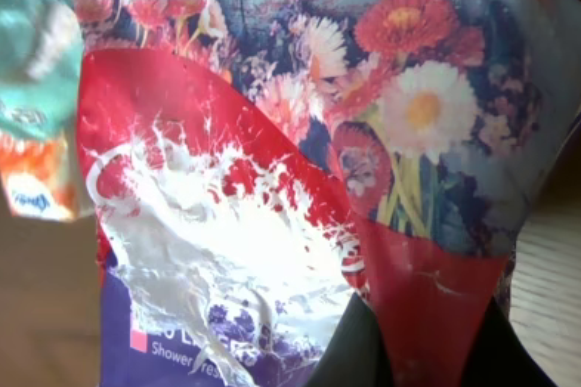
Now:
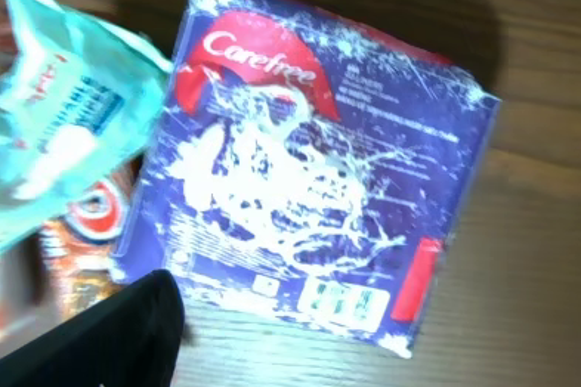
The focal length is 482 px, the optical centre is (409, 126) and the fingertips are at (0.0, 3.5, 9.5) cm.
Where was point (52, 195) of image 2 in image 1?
[56, 77]
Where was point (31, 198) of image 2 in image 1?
[39, 78]
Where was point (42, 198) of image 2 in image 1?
[48, 81]
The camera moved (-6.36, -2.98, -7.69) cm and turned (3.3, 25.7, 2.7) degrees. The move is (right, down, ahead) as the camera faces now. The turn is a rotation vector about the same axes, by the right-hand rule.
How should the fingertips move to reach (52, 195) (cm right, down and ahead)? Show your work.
Same point in image 1: (56, 77)
Lens distortion: small
Corrected for the turn = (56, 77) rotated by (-3.3, -25.7, -2.7) degrees = (-494, 117)
Disparity in x = -494 − 52 = -546 px
Pixels from centre = -494 − 409 = -903 px
Depth = (focal length × move right − pixels from centre × move ahead) ÷ disparity = (482 × (-6.36) − (-903) × (-7.69)) ÷ (-546) = (-3065.52 − 6944.07) ÷ (-546) = -10009.59 ÷ (-546) = 18.3 cm
Right of the camera ≈ -13.8 cm
Down from the camera ≈ 2.7 cm
Offset = (right, down, depth) − fingertips = (-13.8, 2.7, 18.3) − (0.0, 3.5, 9.5) = (-13.8, -0.8, 8.8) cm
Is that point where the fingertips would close? no
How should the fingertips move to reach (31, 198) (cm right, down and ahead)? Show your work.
Same point in image 1: (39, 78)
Lens distortion: small
Corrected for the turn = (39, 78) rotated by (-3.3, -25.7, -2.7) degrees = (-545, 119)
Disparity in x = -545 − 31 = -576 px
Pixels from centre = -545 − 409 = -954 px
Depth = (focal length × move right − pixels from centre × move ahead) ÷ disparity = (482 × (-6.36) − (-954) × (-7.69)) ÷ (-576) = (-3065.52 − 7336.26) ÷ (-576) = -10401.78 ÷ (-576) = 18.1 cm
Right of the camera ≈ -14.4 cm
Down from the camera ≈ 2.8 cm
Offset = (right, down, depth) − fingertips = (-14.4, 2.8, 18.1) − (0.0, 3.5, 9.5) = (-14.4, -0.7, 8.6) cm
Is that point where the fingertips would close? no
